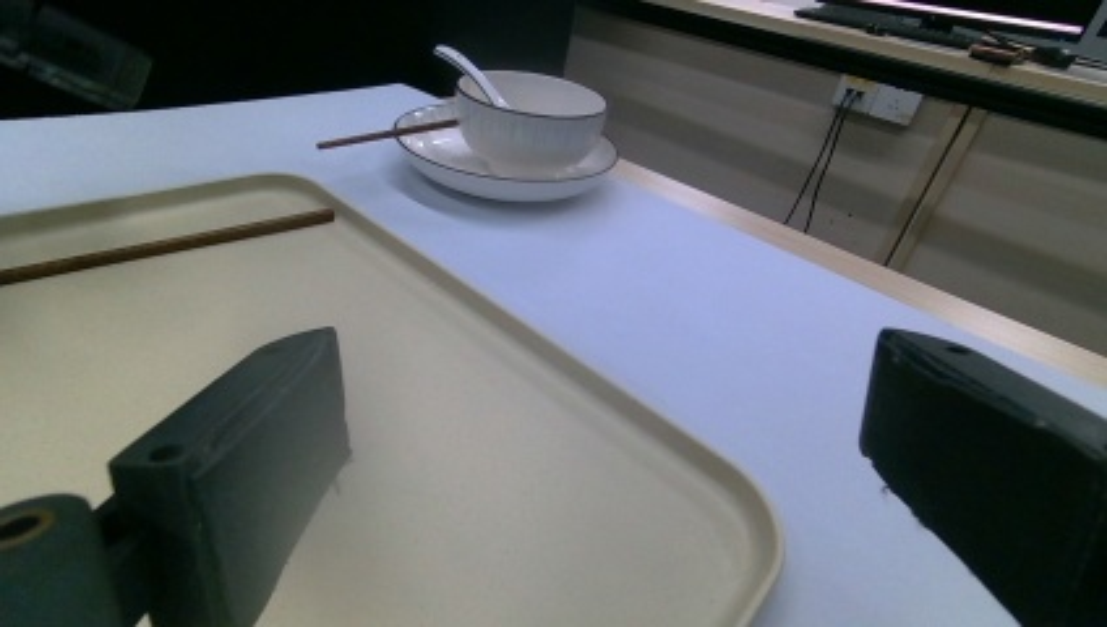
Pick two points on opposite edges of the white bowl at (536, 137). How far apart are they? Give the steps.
Physical size ≈ 10.2 cm
Opposite edges: (459, 116), (602, 131)
Size in the image = sqrt((602 - 459)^2 + (131 - 116)^2) = 144 px
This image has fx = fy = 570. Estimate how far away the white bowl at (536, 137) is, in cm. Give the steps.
Distance from the camera = focal length * physical size / size in the image = 570 * 10.2 / 144 = 40.4 cm
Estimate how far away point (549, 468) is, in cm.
22.0
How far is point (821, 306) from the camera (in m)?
0.355
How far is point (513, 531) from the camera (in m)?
0.196
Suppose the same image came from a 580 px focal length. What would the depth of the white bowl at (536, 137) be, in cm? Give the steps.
Distance from the camera = focal length * physical size / size in the image = 580 * 10.2 / 144 = 41.1 cm
